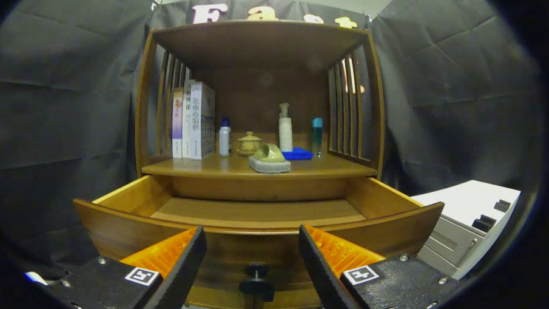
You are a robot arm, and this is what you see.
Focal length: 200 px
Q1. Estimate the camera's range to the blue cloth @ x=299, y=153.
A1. 57.7 cm

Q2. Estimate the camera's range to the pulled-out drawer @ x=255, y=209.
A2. 46.7 cm

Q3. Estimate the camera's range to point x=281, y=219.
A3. 41.7 cm

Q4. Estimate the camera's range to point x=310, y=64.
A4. 63.7 cm

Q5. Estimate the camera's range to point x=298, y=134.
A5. 74.0 cm

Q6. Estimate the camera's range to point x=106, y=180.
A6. 70.4 cm

